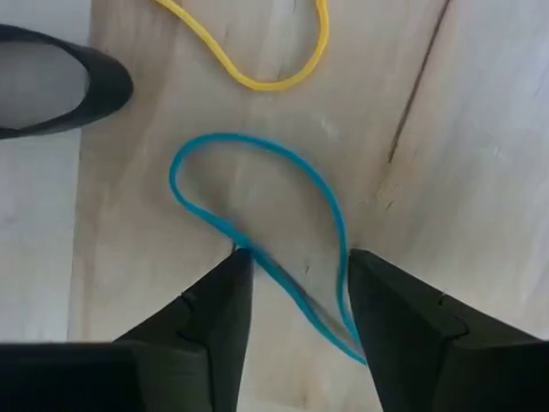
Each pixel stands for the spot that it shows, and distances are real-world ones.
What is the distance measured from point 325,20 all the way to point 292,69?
1.3cm

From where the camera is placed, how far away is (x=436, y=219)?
99 millimetres

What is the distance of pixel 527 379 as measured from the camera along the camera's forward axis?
4.3 centimetres

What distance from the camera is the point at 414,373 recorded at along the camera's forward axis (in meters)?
0.069

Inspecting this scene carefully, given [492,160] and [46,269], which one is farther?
[46,269]

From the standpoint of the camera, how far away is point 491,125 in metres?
0.090

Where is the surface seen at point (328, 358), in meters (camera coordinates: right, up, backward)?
(0.017, -0.048, -0.116)

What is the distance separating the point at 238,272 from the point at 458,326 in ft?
0.154

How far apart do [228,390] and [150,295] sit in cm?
5.0

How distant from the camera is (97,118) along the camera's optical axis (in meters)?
0.094

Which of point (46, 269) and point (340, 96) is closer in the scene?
point (340, 96)

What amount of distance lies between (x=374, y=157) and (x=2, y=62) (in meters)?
0.098

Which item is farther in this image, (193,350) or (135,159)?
(135,159)

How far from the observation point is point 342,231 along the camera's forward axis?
10.2 cm

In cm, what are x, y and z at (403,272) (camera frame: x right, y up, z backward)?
(3.0, -1.6, -8.8)

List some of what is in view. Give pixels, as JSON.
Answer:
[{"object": "blue rubber band", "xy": [264, 247]}]

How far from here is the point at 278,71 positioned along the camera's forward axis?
0.295ft

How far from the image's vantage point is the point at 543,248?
0.326 ft
